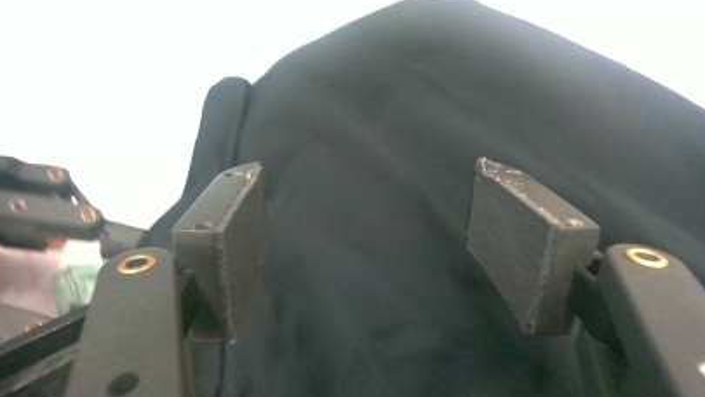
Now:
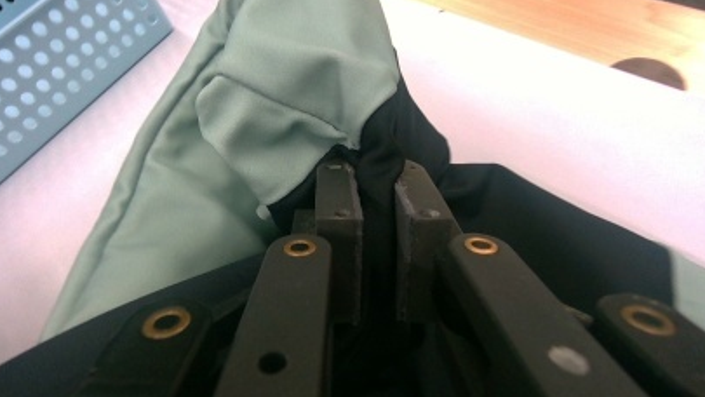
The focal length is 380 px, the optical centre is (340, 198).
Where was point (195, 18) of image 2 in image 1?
out of view
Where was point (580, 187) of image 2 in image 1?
out of view
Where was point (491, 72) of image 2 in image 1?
out of view
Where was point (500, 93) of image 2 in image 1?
out of view
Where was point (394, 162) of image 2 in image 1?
moved
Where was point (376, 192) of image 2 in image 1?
moved
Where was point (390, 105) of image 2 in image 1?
moved
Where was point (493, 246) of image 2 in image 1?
on the gripper
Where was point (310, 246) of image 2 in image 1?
on the gripper
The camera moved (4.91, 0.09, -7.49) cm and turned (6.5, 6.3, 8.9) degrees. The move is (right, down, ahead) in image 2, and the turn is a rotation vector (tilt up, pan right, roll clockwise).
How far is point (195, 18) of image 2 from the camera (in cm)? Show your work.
Same point in image 1: out of view, so can't triangulate
Depth: about 36.5 cm
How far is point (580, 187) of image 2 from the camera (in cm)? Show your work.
Same point in image 1: out of view, so can't triangulate
Depth: about 22.0 cm
